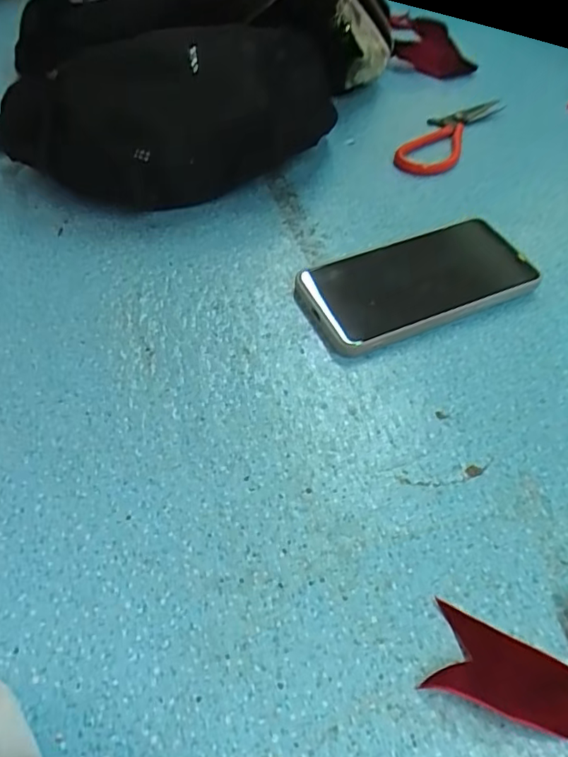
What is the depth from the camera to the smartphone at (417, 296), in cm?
38.3
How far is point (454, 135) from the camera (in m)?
0.497
